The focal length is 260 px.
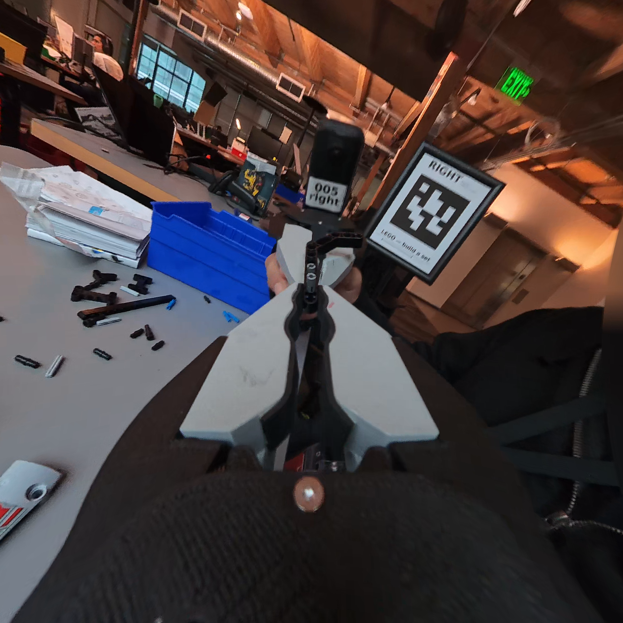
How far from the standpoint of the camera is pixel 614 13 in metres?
2.319

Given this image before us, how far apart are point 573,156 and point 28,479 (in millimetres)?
5803

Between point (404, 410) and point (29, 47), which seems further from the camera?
point (29, 47)

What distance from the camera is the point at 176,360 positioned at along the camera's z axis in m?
0.292

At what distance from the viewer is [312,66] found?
4.909 meters

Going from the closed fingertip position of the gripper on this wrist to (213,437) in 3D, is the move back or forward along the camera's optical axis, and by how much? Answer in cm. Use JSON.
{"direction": "back", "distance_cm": 8.9}

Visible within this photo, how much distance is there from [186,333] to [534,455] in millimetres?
375

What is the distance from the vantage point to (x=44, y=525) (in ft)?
0.482

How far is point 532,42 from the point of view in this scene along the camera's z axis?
276.8 centimetres

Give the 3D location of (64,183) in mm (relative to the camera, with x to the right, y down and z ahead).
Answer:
(-487, -253, 515)

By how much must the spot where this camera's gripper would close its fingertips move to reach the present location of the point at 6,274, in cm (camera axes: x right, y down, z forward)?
(-32.7, -2.5, 12.7)

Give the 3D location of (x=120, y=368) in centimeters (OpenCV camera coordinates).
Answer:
(-18.4, 5.5, 25.2)

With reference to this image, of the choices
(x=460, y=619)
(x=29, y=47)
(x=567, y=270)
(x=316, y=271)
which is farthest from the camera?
(x=567, y=270)

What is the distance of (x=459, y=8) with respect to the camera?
2582mm

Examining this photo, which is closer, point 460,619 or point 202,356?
point 460,619

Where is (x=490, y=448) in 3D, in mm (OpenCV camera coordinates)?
(42, 32, 61)

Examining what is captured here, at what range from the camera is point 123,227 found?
417mm

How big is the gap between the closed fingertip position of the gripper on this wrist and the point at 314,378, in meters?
0.348

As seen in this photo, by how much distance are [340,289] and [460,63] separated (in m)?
4.190

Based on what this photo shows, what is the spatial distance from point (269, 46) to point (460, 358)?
22.740ft

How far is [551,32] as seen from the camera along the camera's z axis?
2.702 metres

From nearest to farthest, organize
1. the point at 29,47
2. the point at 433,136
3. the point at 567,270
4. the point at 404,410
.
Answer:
1. the point at 404,410
2. the point at 29,47
3. the point at 433,136
4. the point at 567,270

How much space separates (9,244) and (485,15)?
437.3 cm

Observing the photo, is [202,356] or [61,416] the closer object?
[202,356]

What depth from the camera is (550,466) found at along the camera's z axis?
20.4 centimetres

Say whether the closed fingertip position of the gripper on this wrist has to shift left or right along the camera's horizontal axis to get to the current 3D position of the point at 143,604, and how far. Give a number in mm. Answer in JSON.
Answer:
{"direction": "left", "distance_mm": 24}

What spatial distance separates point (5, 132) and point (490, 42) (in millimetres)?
4442
